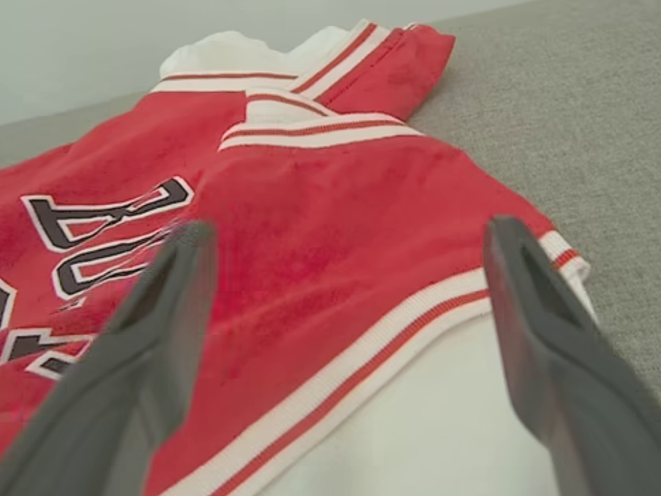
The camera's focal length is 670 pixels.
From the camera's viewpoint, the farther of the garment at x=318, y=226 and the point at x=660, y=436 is the garment at x=318, y=226.
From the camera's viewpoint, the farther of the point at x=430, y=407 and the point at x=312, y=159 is the point at x=312, y=159.
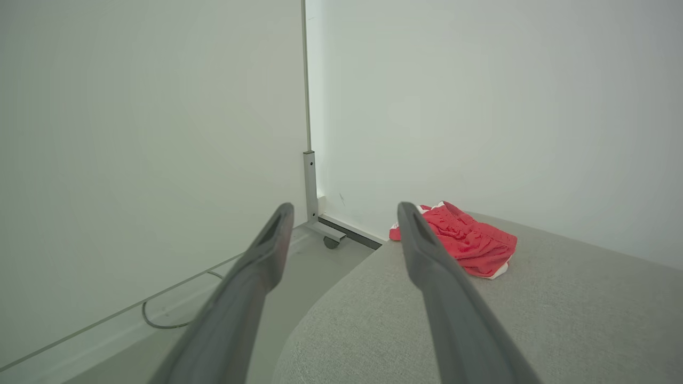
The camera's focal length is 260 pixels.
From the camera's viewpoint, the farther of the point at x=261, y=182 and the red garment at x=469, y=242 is the point at x=261, y=182.
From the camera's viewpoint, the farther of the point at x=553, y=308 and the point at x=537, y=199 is the point at x=537, y=199.
